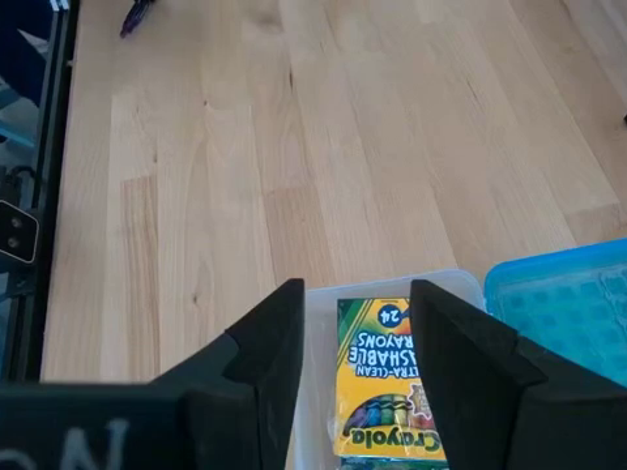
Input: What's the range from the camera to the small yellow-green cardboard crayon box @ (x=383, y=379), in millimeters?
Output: In this image, the depth of the small yellow-green cardboard crayon box @ (x=383, y=379) is roughly 260 millimeters.
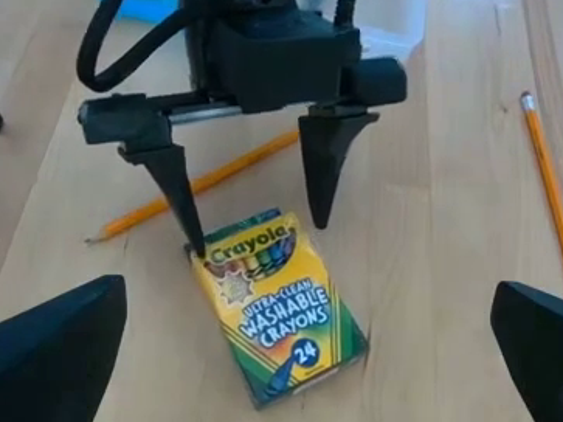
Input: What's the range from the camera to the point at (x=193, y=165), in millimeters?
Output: In this image, the depth of the point at (x=193, y=165) is roughly 365 millimeters.
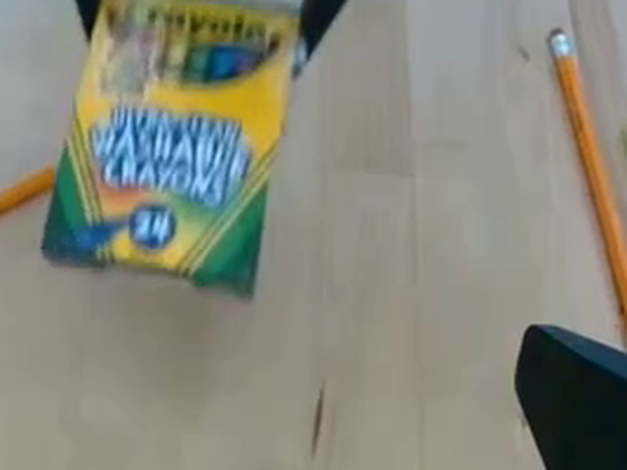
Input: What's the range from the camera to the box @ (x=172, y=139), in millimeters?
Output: In this image, the depth of the box @ (x=172, y=139) is roughly 245 millimeters.
